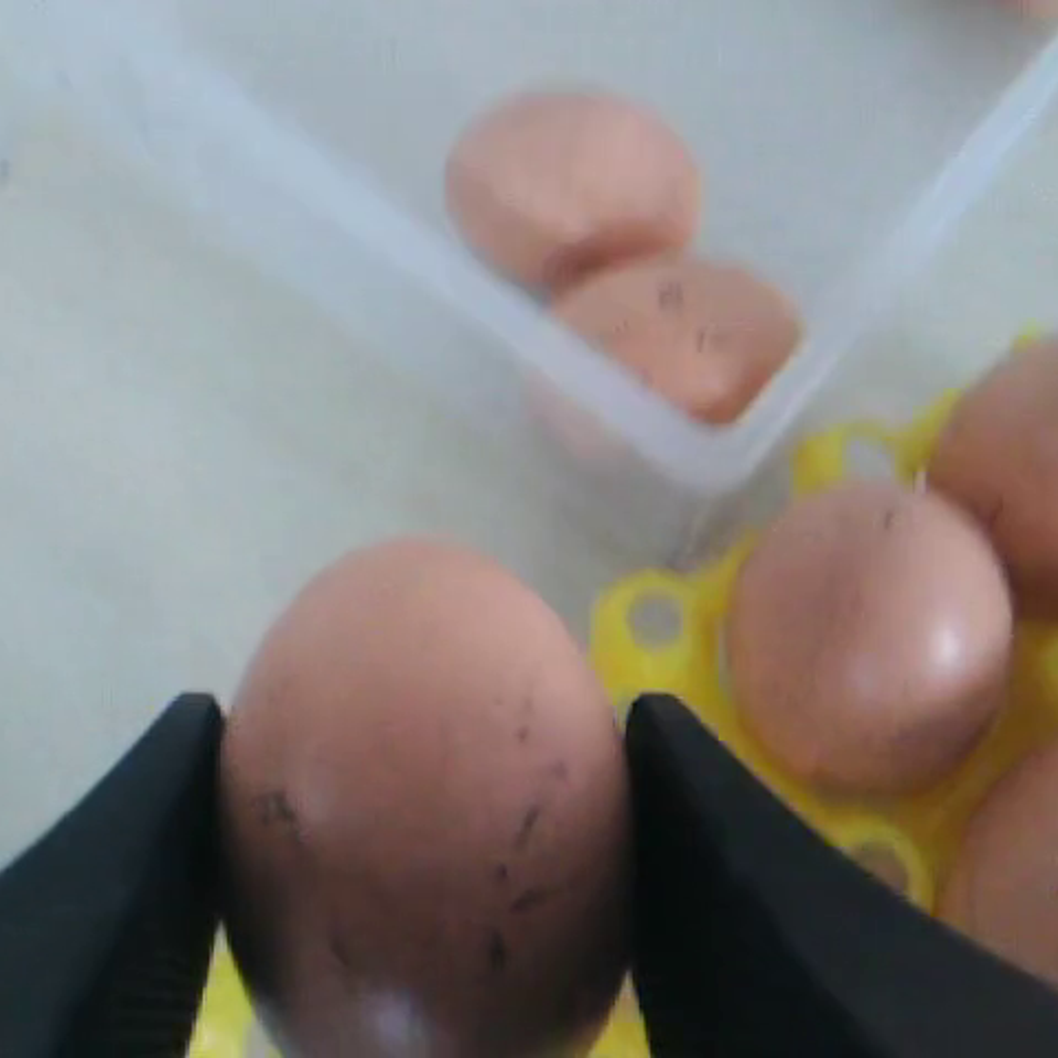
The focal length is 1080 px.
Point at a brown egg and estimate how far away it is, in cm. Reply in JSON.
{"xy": [428, 816], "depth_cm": 9.3}
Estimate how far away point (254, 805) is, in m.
0.098
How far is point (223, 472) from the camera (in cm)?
26.5
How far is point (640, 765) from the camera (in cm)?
10.9
